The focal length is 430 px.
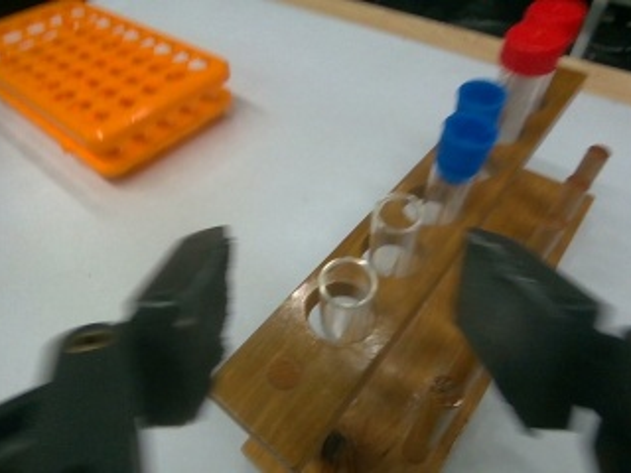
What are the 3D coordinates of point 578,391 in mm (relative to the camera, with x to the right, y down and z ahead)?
(42, 24, 69)

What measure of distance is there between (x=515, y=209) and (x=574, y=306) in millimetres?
207

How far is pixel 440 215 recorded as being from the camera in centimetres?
15.4

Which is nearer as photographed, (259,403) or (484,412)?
(259,403)

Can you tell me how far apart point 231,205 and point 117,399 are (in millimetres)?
242

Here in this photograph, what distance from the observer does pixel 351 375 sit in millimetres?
122

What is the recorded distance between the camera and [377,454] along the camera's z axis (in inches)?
6.80

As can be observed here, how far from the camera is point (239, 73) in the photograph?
407mm

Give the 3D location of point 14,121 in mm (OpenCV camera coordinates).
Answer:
(-264, -101, 365)

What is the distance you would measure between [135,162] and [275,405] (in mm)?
240

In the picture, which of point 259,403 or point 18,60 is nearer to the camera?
point 259,403

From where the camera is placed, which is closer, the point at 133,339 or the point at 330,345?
the point at 133,339

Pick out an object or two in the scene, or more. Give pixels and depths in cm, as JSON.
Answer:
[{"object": "red-capped tubes", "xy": [537, 48], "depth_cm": 15.2}]

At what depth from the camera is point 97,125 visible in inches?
10.75

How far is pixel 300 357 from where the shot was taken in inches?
4.94

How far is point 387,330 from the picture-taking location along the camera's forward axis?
0.131 m

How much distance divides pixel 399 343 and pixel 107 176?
22.5cm

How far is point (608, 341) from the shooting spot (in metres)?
0.066
